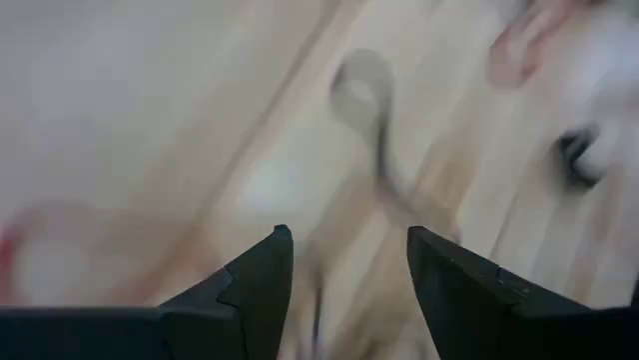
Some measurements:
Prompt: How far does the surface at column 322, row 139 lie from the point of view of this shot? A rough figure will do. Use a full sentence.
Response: In camera coordinates, the surface at column 322, row 139 has a depth of 182 millimeters.

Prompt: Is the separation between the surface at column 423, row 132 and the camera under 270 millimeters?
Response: yes

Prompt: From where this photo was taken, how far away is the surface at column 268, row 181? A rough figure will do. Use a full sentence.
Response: The range from the camera to the surface at column 268, row 181 is 169 millimeters.

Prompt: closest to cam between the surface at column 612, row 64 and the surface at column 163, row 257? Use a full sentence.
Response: Weighing the surface at column 612, row 64 against the surface at column 163, row 257 for camera distance, the nearer is the surface at column 163, row 257.

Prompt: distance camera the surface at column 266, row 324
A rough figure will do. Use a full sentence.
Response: The surface at column 266, row 324 is at a depth of 74 millimeters.

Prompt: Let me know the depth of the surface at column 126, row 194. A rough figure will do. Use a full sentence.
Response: Along the camera's viewing axis, the surface at column 126, row 194 is 143 millimeters out.

